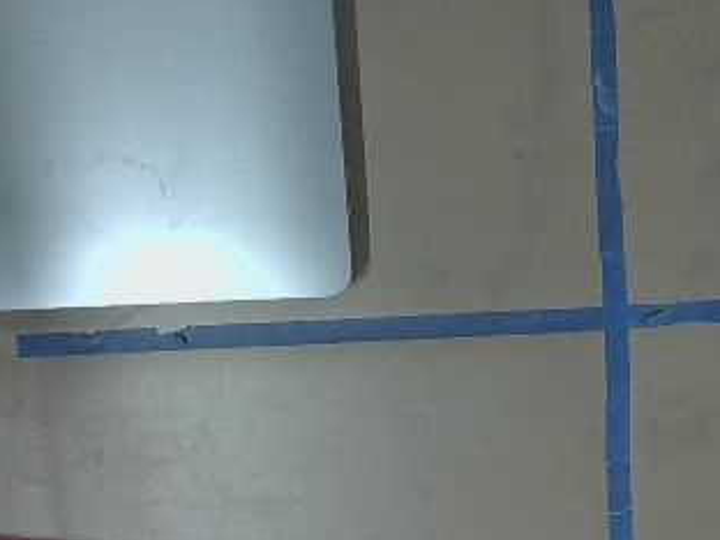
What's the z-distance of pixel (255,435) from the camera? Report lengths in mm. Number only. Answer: 464
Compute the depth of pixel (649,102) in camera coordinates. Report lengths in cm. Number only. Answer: 41.7
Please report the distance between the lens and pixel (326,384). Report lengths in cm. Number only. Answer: 45.5
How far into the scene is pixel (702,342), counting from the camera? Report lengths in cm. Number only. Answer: 42.6
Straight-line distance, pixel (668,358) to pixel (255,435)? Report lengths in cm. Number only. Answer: 17.8
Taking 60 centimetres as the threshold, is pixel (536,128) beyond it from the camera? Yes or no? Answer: no
